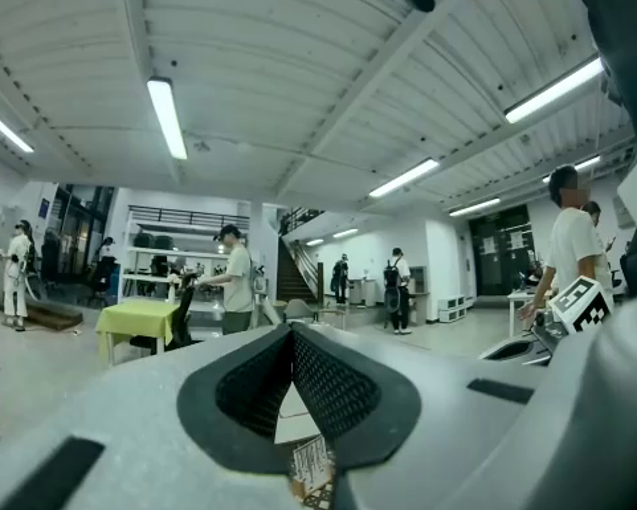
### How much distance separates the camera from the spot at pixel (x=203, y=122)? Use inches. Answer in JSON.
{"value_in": 68.7}

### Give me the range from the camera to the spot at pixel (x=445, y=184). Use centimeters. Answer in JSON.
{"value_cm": 373.6}

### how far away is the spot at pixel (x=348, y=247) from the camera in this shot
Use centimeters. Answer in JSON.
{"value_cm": 622.9}

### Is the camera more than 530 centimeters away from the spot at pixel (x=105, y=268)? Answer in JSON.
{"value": false}

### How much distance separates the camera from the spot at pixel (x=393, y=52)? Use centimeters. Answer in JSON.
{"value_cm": 100.3}

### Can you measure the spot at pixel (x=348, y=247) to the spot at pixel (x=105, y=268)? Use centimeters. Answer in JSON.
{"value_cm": 623.6}

